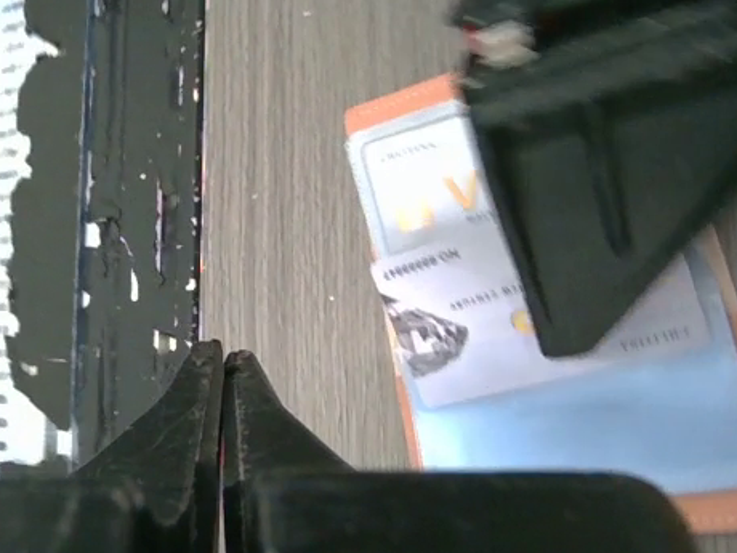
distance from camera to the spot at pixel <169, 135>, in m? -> Depth: 0.293 m.
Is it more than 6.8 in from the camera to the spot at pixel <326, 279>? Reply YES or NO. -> YES.
